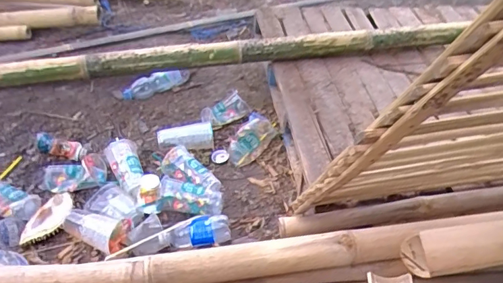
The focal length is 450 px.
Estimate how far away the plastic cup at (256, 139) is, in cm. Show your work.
Edge pixels: (268, 119), (231, 162)
Actual span ≈ 16.5 cm
Span in the image = √((268 - 231)² + (162 - 119)²) = 57 px
Depth = focal length · actual span / span in the image = 450 · 16.5 / 57 = 130.3 cm
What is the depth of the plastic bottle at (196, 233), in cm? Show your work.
Edge pixels: (169, 236), (229, 227)
Actual span ≈ 13.8 cm
Span in the image = √((229 - 169)² + (236 - 227)²) = 61 px
Depth = focal length · actual span / span in the image = 450 · 13.8 / 61 = 101.8 cm
